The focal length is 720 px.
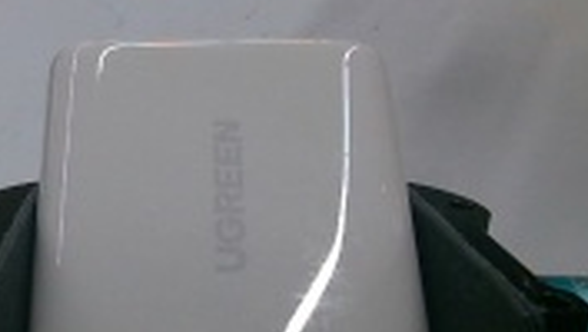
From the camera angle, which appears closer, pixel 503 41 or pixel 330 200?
pixel 330 200

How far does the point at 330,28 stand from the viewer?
0.407m

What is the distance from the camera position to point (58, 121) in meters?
0.102

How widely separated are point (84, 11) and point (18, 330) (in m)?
0.368

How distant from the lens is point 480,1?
42.6 centimetres

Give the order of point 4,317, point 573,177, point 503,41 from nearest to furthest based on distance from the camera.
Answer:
point 4,317 → point 573,177 → point 503,41

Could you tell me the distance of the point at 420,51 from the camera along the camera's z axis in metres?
0.389

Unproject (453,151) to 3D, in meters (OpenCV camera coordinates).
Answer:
(0.067, -0.006, 0.332)

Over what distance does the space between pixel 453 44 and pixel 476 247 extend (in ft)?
1.042

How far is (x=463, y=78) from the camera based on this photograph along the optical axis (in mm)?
373

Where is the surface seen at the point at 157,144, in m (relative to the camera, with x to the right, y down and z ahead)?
(-0.019, -0.003, 0.099)

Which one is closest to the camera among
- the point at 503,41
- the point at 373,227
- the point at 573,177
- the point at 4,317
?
the point at 4,317

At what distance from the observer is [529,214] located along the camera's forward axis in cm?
30.4

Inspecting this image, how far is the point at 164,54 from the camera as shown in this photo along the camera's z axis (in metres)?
0.110

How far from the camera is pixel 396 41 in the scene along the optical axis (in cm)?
39.6

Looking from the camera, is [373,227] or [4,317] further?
[373,227]

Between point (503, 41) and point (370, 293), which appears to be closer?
point (370, 293)

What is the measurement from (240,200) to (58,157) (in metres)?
0.026

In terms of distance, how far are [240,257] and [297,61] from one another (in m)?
0.034

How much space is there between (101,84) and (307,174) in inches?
1.30

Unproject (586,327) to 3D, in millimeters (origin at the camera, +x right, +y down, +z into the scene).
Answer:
(28, 16, 76)

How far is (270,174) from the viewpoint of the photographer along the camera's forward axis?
0.099m
